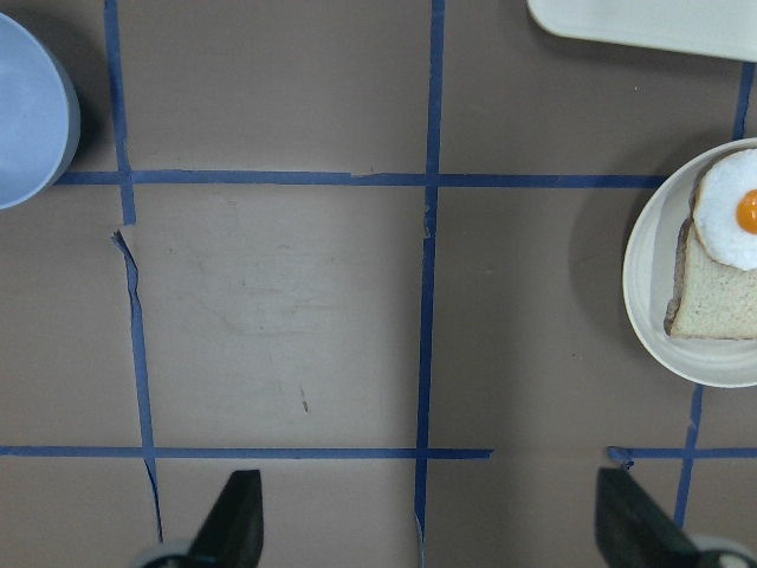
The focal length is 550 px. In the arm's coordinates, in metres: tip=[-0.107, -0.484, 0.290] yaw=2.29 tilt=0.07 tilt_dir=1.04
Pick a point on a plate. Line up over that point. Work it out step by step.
Plate: at (705, 361)
Spot straight below the gripper: (391, 292)
Offset right in the image ~ 0.262 m
Offset up in the image ~ -0.065 m
Image right, in the arm's axes = (cos(yaw), sin(yaw)) = (cos(2.29), sin(2.29)) = (-0.659, 0.752)
Image up, in the arm's axes = (-sin(yaw), cos(yaw)) = (-0.752, -0.659)
Move = offset right * image right + offset up * image up = 0.262 * (-0.659, 0.752) + (-0.065) * (-0.752, -0.659) = (-0.124, 0.240) m
New position = tip + move = (-0.107, -0.484) + (-0.124, 0.240) = (-0.231, -0.244) m
Length of the move = sqrt((-0.124)**2 + 0.240**2) = 0.270 m
Already lined up (within 0.02 m)? 0.270 >= 0.02, so no
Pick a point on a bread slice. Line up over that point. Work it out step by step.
Bread slice: at (713, 304)
Spot straight below the gripper: (391, 292)
Offset right in the image ~ 0.259 m
Offset up in the image ~ -0.014 m
Image right, in the arm's axes = (cos(yaw), sin(yaw)) = (cos(2.29), sin(2.29)) = (-0.659, 0.752)
Image up, in the arm's axes = (-sin(yaw), cos(yaw)) = (-0.752, -0.659)
Move = offset right * image right + offset up * image up = 0.259 * (-0.659, 0.752) + (-0.014) * (-0.752, -0.659) = (-0.160, 0.204) m
New position = tip + move = (-0.107, -0.484) + (-0.160, 0.204) = (-0.267, -0.280) m
Length of the move = sqrt((-0.160)**2 + 0.204**2) = 0.259 m
Already lined up (within 0.02 m)? 0.259 >= 0.02, so no
